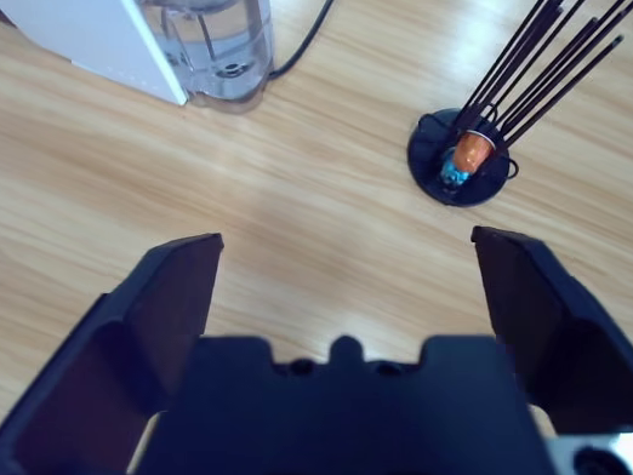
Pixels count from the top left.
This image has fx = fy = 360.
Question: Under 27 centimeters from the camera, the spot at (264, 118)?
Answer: no

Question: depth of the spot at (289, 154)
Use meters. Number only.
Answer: 0.377

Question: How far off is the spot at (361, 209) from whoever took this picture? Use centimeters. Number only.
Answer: 36.5

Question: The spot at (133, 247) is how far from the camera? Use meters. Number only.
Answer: 0.350

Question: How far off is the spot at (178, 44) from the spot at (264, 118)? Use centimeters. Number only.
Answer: 10.5

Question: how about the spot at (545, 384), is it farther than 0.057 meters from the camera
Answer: yes

